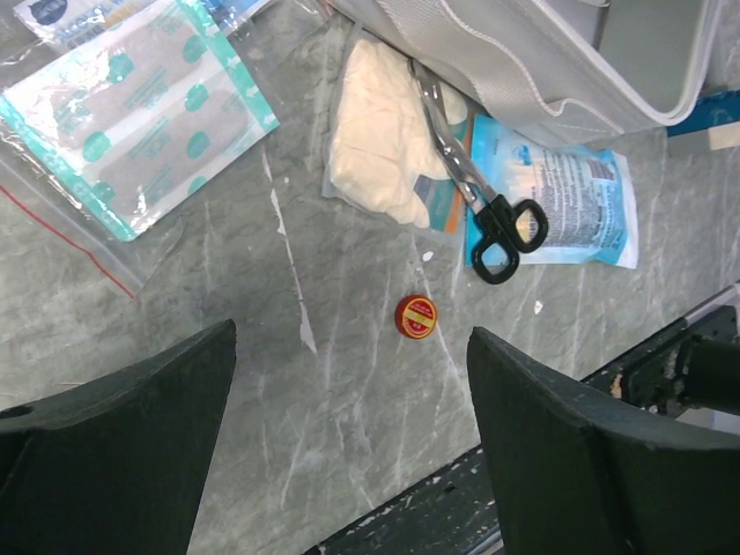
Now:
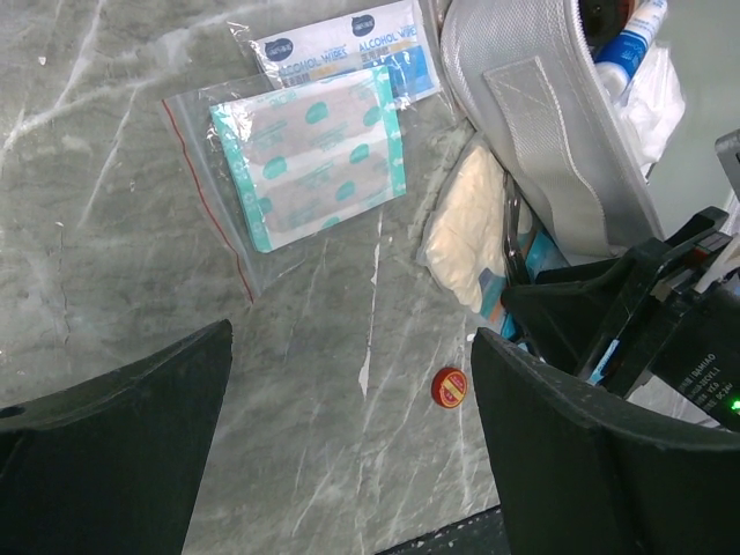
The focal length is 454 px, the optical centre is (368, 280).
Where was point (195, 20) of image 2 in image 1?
out of view
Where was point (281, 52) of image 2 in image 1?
[53, 11]
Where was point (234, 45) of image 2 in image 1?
out of view
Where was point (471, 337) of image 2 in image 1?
[428, 257]
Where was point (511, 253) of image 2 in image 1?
[447, 150]
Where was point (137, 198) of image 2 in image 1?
out of view
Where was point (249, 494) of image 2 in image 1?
[215, 483]
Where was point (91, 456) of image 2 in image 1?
on the gripper
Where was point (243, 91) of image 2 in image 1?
[18, 72]
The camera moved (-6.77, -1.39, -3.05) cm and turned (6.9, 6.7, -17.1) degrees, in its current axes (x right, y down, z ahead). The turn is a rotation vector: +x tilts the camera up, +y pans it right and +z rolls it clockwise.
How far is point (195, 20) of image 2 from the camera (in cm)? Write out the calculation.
Same point in image 1: out of view, so can't triangulate
Estimated depth ≈ 18.7 cm
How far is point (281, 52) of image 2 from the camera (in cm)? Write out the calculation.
Same point in image 1: (53, 11)
Lens distortion: small
Corrected for the turn = (53, 11) rotated by (-6.9, -6.7, 17.1) degrees = (85, -24)
Shift in x = 85 − 281 = -196 px
Pixels from centre = 85 − 368 = -283 px
Depth = (focal length × move right − pixels from centre × move ahead) ÷ shift = (454 × (-6.77) − (-283) × (-3.05)) ÷ (-196) = (-3073.58 − 863.15) ÷ (-196) = -3936.73 ÷ (-196) = 20.1 cm
